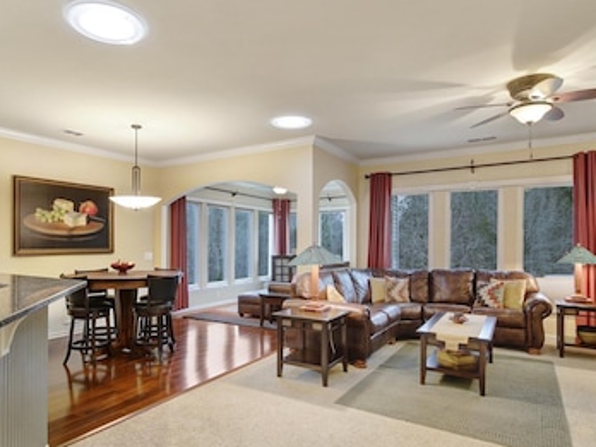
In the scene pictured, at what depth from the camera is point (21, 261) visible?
4931mm

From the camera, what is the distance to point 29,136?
5.05 m

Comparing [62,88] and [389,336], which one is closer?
[62,88]

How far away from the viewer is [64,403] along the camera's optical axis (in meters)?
3.11

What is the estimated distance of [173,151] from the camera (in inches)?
239

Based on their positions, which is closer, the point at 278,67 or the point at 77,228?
the point at 278,67

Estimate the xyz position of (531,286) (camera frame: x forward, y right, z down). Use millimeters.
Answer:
(5581, 2989, 848)

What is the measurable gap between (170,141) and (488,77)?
149 inches

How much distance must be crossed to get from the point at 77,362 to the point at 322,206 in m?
6.10

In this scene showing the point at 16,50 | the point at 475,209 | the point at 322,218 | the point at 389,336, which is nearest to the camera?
the point at 16,50

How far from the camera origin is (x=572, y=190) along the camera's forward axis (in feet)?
19.0

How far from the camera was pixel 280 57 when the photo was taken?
3.13 meters

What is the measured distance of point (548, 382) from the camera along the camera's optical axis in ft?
13.2

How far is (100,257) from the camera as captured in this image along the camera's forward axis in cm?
591

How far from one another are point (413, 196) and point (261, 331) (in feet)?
10.8

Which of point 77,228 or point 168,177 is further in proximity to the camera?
point 168,177

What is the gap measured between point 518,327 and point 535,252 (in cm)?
140

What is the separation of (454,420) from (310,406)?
1085mm

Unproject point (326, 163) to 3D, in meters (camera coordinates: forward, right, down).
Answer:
(5.90, 0.35, -0.82)

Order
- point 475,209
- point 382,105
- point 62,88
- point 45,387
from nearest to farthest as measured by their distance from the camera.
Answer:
point 45,387 < point 62,88 < point 382,105 < point 475,209

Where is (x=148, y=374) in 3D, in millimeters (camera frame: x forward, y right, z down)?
(3897, -1521, 1515)

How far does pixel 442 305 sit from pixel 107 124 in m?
4.91

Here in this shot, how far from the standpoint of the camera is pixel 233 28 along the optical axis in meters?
2.68
